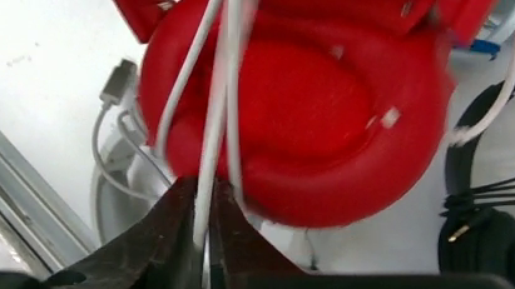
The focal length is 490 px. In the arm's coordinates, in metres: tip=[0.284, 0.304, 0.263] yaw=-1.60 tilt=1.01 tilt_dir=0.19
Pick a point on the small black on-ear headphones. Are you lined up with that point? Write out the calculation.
Small black on-ear headphones: at (481, 239)
Going straight down, the gripper lands at: (317, 181)
Gap right in the picture ≈ 0.105 m
Gap up in the picture ≈ -0.033 m
Picture right, in the arm's axes = (cos(yaw), sin(yaw)) = (cos(-1.60), sin(-1.60)) = (-0.029, -1.000)
Picture up, in the arm's axes = (-sin(yaw), cos(yaw)) = (1.000, -0.029)
Move = gap right * picture right + gap up * picture up = 0.105 * (-0.029, -1.000) + (-0.033) * (1.000, -0.029) = (-0.036, -0.104) m
New position = tip + move = (0.284, 0.304) + (-0.036, -0.104) = (0.248, 0.200) m
Length of the move = sqrt((-0.036)^2 + (-0.104)^2) = 0.110 m
Lined up (within 0.02 m)? 0.110 >= 0.02, so no
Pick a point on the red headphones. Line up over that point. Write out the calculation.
Red headphones: at (346, 89)
Going straight down, the gripper lands at: (317, 181)
Gap right in the picture ≈ 0.044 m
Gap up in the picture ≈ 0.029 m
Picture right, in the arm's axes = (cos(yaw), sin(yaw)) = (cos(-1.60), sin(-1.60)) = (-0.029, -1.000)
Picture up, in the arm's axes = (-sin(yaw), cos(yaw)) = (1.000, -0.029)
Move = gap right * picture right + gap up * picture up = 0.044 * (-0.029, -1.000) + 0.029 * (1.000, -0.029) = (0.028, -0.045) m
New position = tip + move = (0.284, 0.304) + (0.028, -0.045) = (0.312, 0.259) m
Length of the move = sqrt(0.028^2 + (-0.045)^2) = 0.053 m
Lined up before moving (within 0.02 m)? 0.053 >= 0.02, so no
